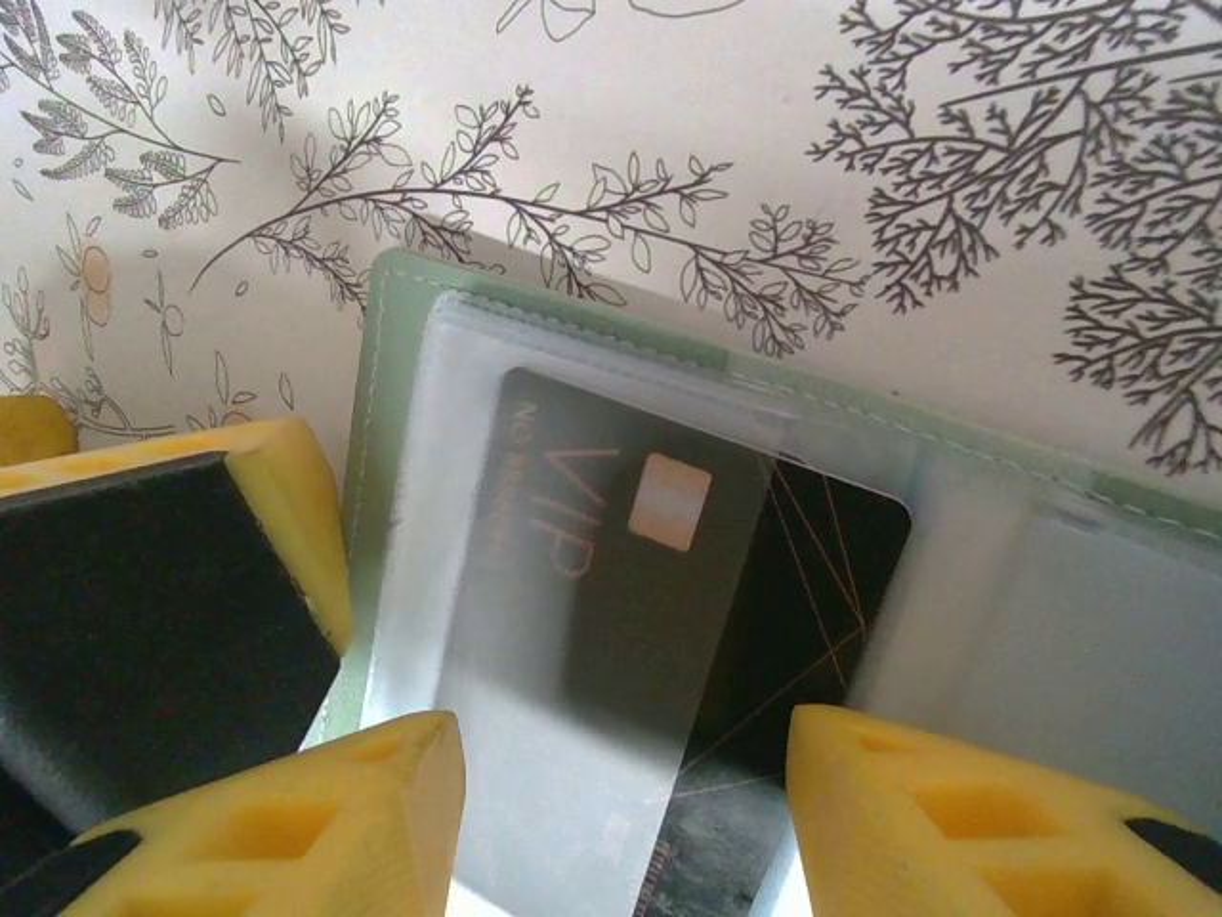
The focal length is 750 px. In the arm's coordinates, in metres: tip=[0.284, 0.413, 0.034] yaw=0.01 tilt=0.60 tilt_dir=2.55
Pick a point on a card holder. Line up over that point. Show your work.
Card holder: at (386, 384)
Spot straight below the gripper: (671, 701)
Gap right in the picture: about -0.054 m
Gap up in the picture: about 0.045 m
Picture right, in the arm's axes = (cos(yaw), sin(yaw)) = (cos(0.01), sin(0.01)) = (1.000, 0.010)
Picture up, in the arm's axes = (-sin(yaw), cos(yaw)) = (-0.010, 1.000)
Move = gap right * picture right + gap up * picture up = -0.054 * (1.000, 0.010) + 0.045 * (-0.010, 1.000) = (-0.054, 0.044) m
New position = tip + move = (0.284, 0.413) + (-0.054, 0.044) = (0.230, 0.457) m
Length of the move = sqrt((-0.054)^2 + 0.044^2) = 0.070 m
Already lined up (within 0.02 m)? 0.070 >= 0.02, so no
